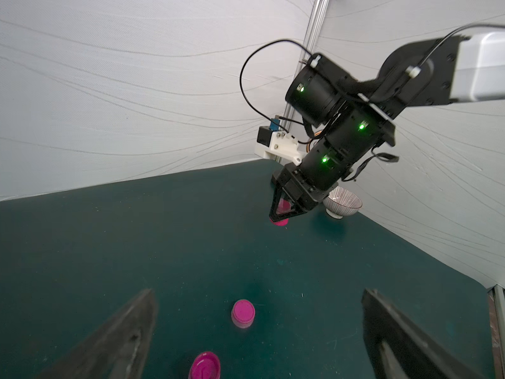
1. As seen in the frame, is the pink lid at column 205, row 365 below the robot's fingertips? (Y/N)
Y.
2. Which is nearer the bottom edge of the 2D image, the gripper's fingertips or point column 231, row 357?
Point column 231, row 357.
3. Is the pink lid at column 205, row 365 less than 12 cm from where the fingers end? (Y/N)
N.
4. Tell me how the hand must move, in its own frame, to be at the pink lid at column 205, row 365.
Left: 5.9 cm, down: 17.8 cm, forward: 5.8 cm.
